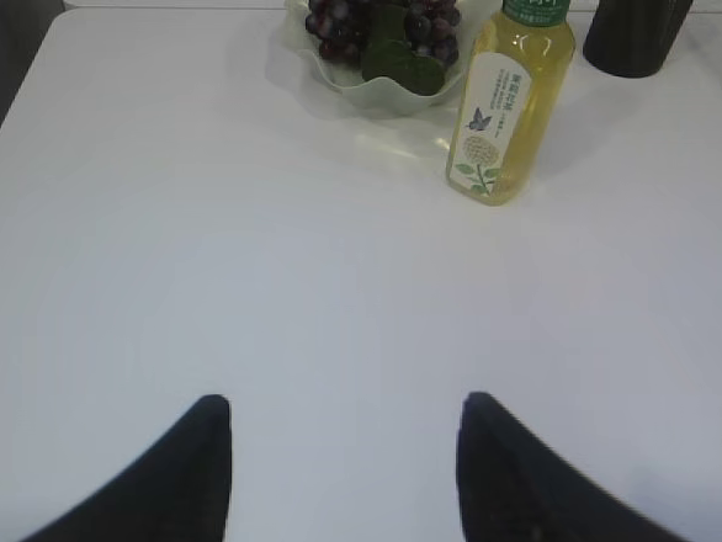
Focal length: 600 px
Query: Calculate the tool-frame translation, excluding approach, that aligns the gripper with the bottle at 523,52.
Result: Shift it 11.0 centimetres right and 6.6 centimetres up.
Query: What depth does the camera see the bottle at 523,52 at?
Result: That's 36.8 centimetres.
